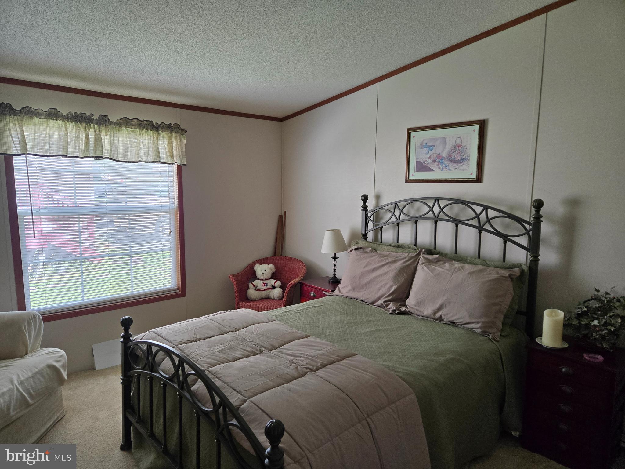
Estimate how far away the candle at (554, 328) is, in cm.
226.8
